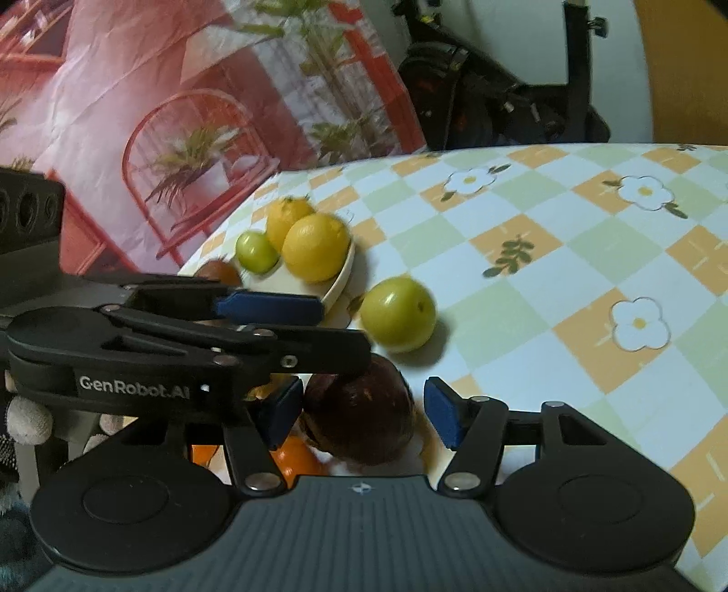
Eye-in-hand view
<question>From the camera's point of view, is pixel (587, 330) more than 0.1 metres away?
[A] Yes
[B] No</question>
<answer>[A] Yes</answer>
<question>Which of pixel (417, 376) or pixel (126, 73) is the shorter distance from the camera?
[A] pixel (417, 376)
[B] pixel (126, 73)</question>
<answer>[A] pixel (417, 376)</answer>
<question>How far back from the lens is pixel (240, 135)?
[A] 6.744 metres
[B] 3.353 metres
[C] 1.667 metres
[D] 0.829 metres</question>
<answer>[D] 0.829 metres</answer>
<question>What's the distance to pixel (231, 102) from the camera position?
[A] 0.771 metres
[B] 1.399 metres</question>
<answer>[A] 0.771 metres</answer>
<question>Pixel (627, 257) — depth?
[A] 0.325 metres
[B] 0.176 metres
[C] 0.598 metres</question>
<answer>[B] 0.176 metres</answer>
